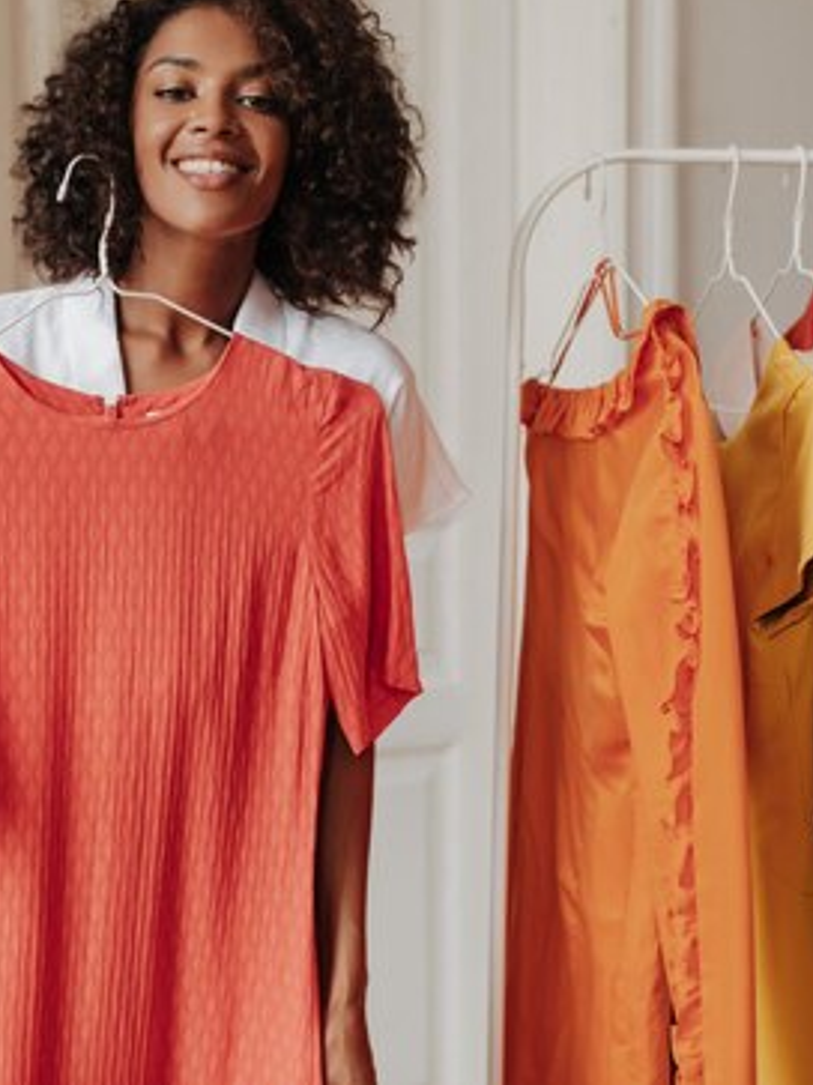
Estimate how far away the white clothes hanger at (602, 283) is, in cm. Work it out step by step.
Opposite edges: (638, 153), (624, 366)
Actual size ≈ 19.2 cm
Size in the image = √((638 − 624)² + (366 − 153)²) = 213 px
Focal length ≈ 1490 px
Distance = focal length × actual size ÷ size in the image = 1490 × 19.2 ÷ 213 = 134.3 cm
